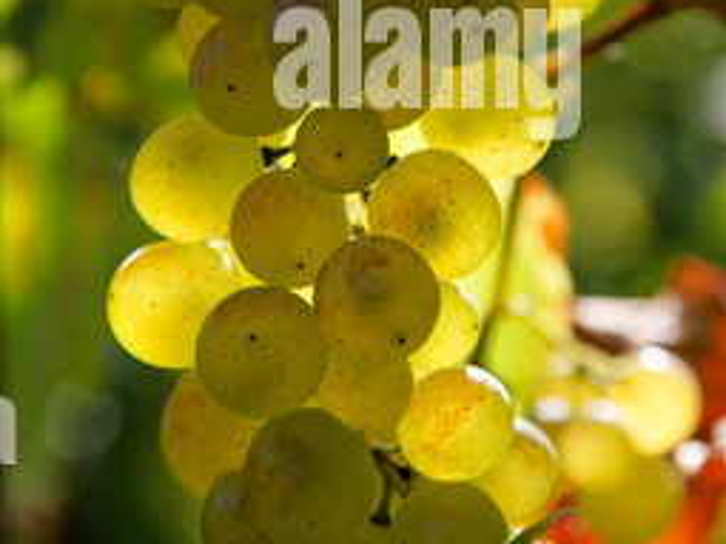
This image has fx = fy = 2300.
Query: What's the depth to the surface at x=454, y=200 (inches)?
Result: About 10.0 inches from the camera.
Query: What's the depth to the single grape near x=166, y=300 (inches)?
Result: About 10.3 inches from the camera.
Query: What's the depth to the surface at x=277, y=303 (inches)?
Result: About 9.8 inches from the camera.
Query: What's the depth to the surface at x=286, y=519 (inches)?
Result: About 9.7 inches from the camera.
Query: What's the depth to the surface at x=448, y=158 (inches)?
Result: About 10.2 inches from the camera.
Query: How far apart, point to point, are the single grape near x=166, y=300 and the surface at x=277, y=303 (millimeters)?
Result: About 18 millimeters, straight-line.
